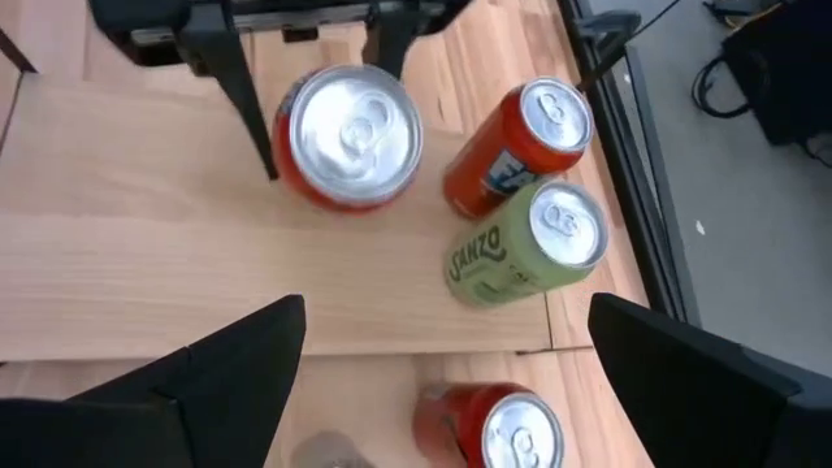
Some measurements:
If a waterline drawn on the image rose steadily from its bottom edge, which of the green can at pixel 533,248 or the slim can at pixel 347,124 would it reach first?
The green can.
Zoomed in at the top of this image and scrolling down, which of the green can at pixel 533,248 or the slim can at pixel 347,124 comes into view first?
The slim can.
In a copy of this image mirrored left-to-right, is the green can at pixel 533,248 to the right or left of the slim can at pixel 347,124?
Left.
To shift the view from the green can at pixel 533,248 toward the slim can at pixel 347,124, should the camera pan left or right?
Left.
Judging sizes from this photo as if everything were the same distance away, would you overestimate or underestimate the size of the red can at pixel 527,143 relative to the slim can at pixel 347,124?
Underestimate.
